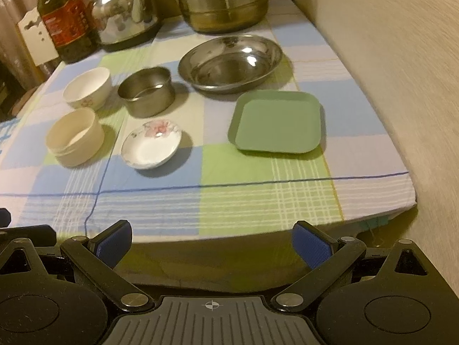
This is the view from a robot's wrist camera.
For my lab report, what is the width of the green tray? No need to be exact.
143 mm

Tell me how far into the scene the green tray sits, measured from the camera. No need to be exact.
403 mm

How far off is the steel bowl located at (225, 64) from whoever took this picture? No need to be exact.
540 mm

